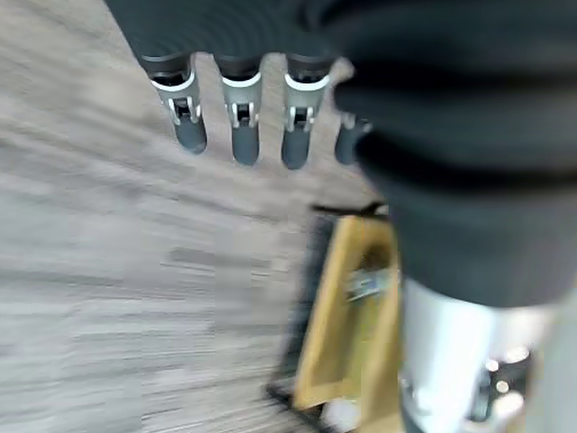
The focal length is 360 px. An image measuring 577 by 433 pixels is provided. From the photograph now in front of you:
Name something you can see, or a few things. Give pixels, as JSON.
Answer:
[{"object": "rack", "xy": [355, 346]}]

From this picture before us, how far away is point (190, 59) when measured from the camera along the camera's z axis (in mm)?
111

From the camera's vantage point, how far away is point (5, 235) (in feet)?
1.72

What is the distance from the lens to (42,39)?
511 mm

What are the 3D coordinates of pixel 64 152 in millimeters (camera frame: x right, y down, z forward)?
(-348, -99, 556)

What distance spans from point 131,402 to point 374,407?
1.733 feet

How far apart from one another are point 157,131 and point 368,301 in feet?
2.32

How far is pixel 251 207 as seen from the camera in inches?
32.28

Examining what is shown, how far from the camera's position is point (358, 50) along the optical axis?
6.3 centimetres

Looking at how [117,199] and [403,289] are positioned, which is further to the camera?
[117,199]

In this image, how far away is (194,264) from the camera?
0.75 m

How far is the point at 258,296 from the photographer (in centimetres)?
88.1

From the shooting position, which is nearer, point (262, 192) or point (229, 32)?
point (229, 32)

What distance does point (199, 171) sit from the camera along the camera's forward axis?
2.344 feet

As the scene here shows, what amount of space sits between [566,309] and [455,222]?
95.1cm

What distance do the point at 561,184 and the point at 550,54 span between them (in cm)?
2.0

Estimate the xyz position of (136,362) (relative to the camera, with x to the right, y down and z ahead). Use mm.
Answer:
(-299, 289, 701)
